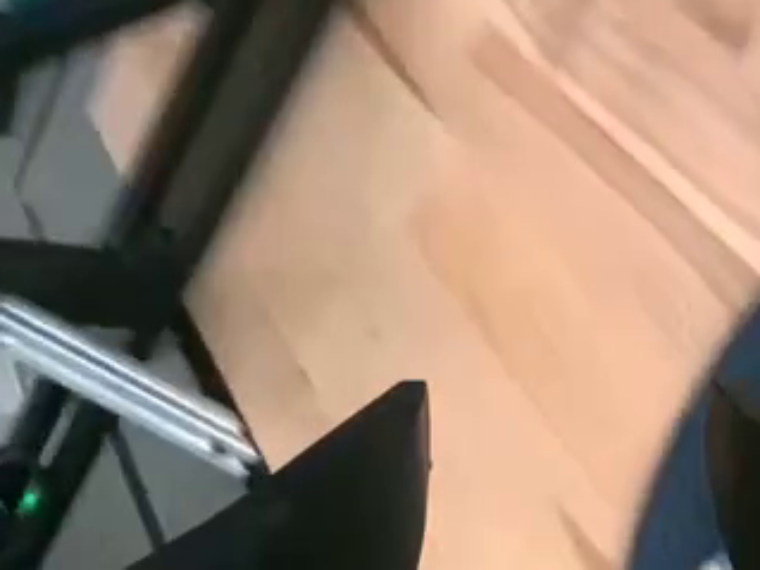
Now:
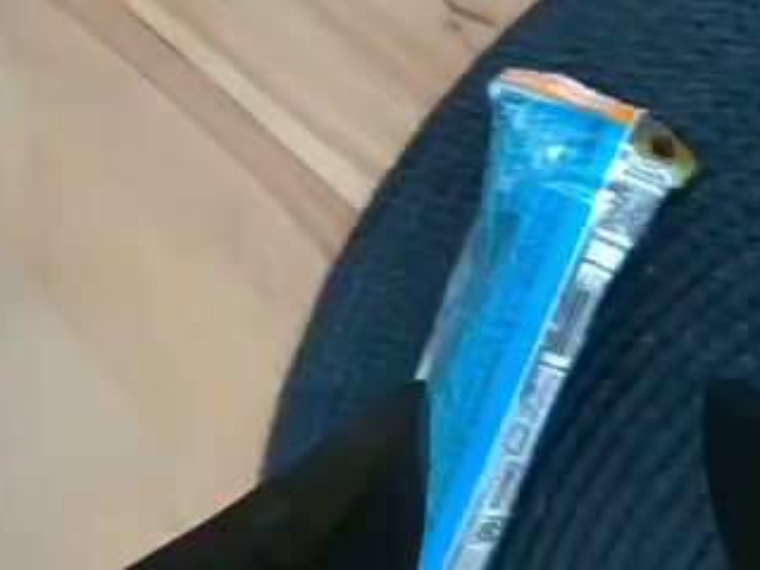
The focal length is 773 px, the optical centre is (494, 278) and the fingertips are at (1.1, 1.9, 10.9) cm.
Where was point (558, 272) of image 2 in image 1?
out of view
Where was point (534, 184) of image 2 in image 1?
out of view
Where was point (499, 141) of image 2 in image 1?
out of view
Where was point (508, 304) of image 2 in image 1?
out of view
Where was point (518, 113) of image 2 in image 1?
out of view
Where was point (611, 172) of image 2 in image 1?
out of view
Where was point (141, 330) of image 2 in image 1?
[557, 355]
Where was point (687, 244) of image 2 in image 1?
out of view
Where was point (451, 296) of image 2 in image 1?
out of view
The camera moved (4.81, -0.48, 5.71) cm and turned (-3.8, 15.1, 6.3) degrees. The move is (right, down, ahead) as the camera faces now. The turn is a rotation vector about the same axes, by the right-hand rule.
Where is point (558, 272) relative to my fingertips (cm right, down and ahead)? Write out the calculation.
Match in image 1: out of view, so can't triangulate
Depth ≈ 13.5 cm
Right of the camera = (x − centre x) × depth ÷ focal length = (558 − 494) × 13.5 ÷ 773 = 1.1 cm
Down from the camera = (y − centre y) × depth ÷ focal length = (272 − 278) × 13.5 ÷ 773 = -0.1 cm
Offset = (right, down, depth) − fingertips = (1.1, -0.1, 13.5) − (1.1, 1.9, 10.9) = (0.0, -2.0, 2.6) cm
Between the fingers? no
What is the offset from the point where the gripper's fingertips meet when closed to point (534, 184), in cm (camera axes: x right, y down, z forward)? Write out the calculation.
Match in image 1: out of view, so can't triangulate
Depth ≈ 13.7 cm
Right of the camera = (x − centre x) × depth ÷ focal length = (534 − 494) × 13.7 ÷ 773 = 0.7 cm
Down from the camera = (y − centre y) × depth ÷ focal length = (184 − 278) × 13.7 ÷ 773 = -1.7 cm
Offset = (right, down, depth) − fingertips = (0.7, -1.7, 13.7) − (1.1, 1.9, 10.9) = (-0.4, -3.6, 2.8) cm
Between the fingers? no
